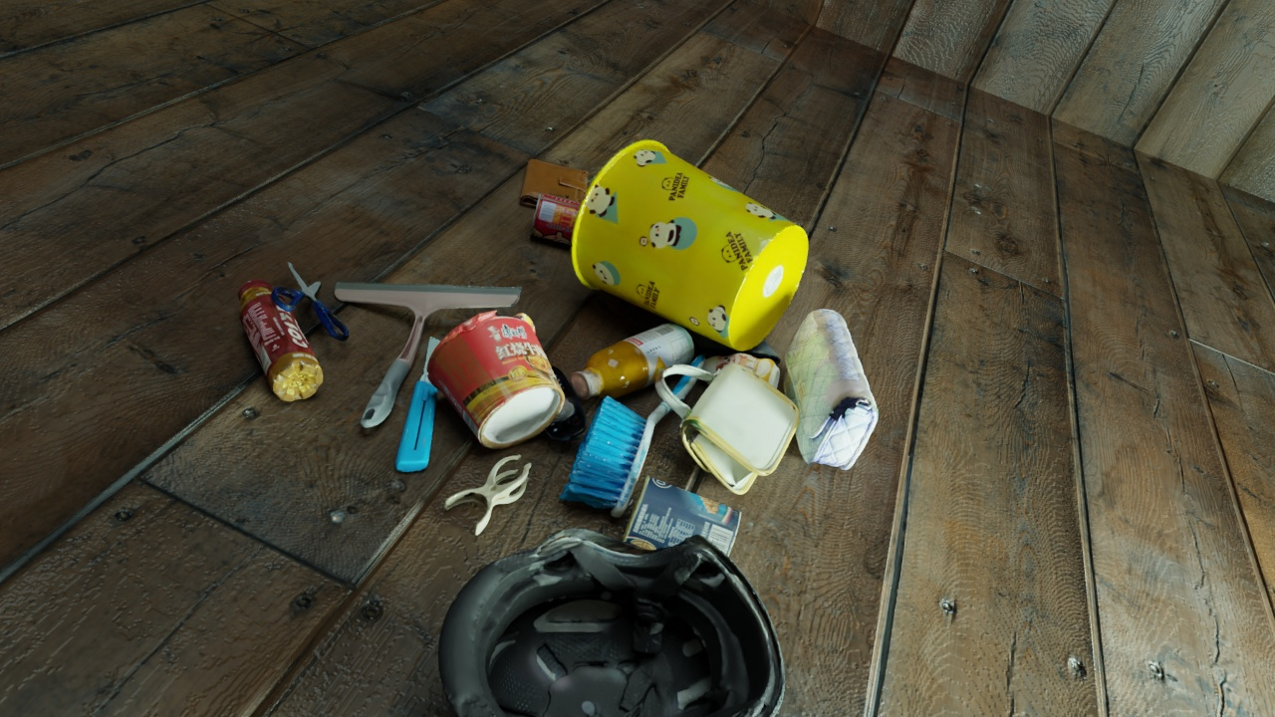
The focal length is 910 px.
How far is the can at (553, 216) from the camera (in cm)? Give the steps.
Edges: (560, 196), (549, 240)
Actual size across the view ≈ 7.1 cm
Apparent size = sqrt((560 - 549)^2 + (240 - 196)^2) = 45 px
Depth = focal length * actual size / apparent size = 910 * 7.1 / 45 = 143.6 cm
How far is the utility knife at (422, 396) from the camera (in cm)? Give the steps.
Edges: (439, 339), (409, 472)
Actual size across the view ≈ 15.9 cm
Apparent size = sqrt((439 - 409)^2 + (472 - 339)^2) = 136 px
Depth = focal length * actual size / apparent size = 910 * 15.9 / 136 = 106.4 cm
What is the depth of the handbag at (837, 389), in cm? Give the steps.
Edges: (811, 311), (849, 469)
Actual size across the view ≈ 21.3 cm
Apparent size = sqrt((849 - 811)^2 + (469 - 311)^2) = 163 px
Depth = focal length * actual size / apparent size = 910 * 21.3 / 163 = 118.9 cm
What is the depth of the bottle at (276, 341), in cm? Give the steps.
Edges: (251, 281), (306, 399)
Actual size across the view ≈ 15.1 cm
Apparent size = sqrt((306 - 251)^2 + (399 - 281)^2) = 130 px
Depth = focal length * actual size / apparent size = 910 * 15.1 / 130 = 105.7 cm
